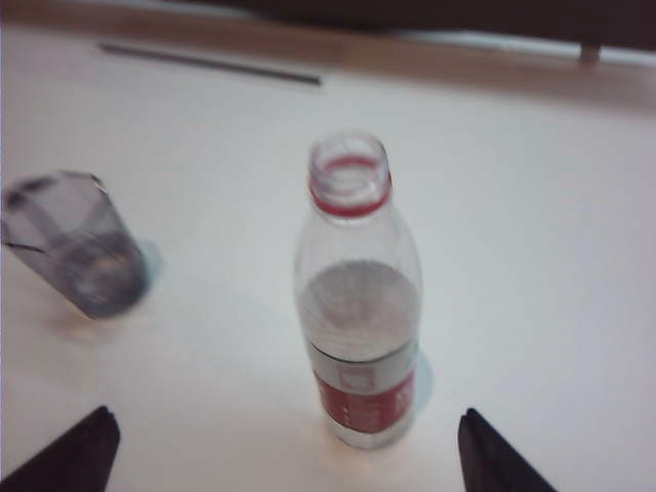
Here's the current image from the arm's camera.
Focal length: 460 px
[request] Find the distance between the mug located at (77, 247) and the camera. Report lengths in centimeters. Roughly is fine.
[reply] Approximately 35 centimeters.
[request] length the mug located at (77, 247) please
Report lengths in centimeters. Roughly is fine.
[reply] It's 13 centimeters long.
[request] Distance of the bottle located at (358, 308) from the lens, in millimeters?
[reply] 204 millimeters.
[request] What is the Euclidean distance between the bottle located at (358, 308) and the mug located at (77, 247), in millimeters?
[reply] The distance is about 247 millimeters.
